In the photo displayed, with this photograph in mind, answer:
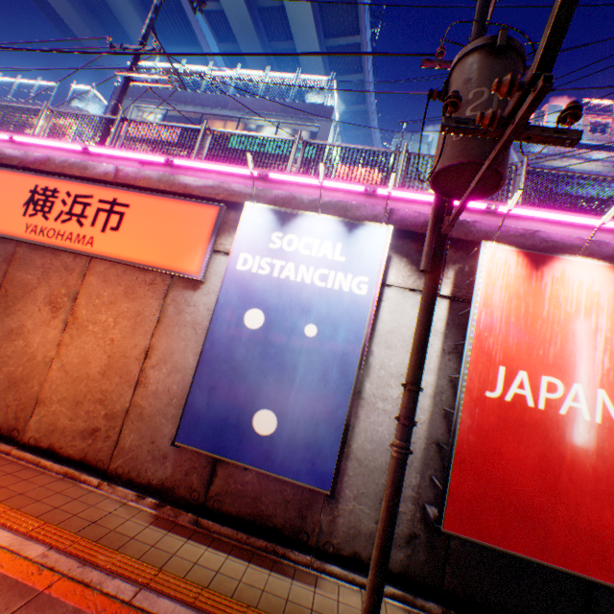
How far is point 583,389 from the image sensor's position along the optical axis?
4391mm

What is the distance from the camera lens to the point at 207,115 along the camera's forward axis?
20828mm

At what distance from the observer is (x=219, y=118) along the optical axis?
20938mm

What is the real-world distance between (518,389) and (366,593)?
335cm

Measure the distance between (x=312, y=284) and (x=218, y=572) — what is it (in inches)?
174

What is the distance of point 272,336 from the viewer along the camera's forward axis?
5.16 m

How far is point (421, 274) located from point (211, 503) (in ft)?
18.2

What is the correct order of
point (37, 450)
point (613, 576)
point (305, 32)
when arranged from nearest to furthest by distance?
1. point (613, 576)
2. point (37, 450)
3. point (305, 32)

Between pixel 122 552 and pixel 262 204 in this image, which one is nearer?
pixel 122 552

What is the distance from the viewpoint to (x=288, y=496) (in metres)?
5.25

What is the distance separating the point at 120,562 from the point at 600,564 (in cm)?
625

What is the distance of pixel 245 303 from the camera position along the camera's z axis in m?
5.34

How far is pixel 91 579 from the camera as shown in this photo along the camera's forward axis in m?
3.69

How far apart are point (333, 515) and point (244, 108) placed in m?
23.0

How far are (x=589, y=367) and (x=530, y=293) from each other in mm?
1302

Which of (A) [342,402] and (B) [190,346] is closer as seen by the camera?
(A) [342,402]

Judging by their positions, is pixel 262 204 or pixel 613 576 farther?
pixel 262 204

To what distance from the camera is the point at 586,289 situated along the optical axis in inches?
183

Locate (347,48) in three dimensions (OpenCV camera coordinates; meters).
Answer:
(3.68, -23.34, 27.72)

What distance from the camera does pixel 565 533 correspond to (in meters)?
4.09

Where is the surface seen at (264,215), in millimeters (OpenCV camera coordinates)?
(-783, -1681, 5633)

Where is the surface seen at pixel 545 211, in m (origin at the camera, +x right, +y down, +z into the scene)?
(4.61, -1.85, 5.94)

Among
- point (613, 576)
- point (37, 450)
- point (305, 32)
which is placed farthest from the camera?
point (305, 32)
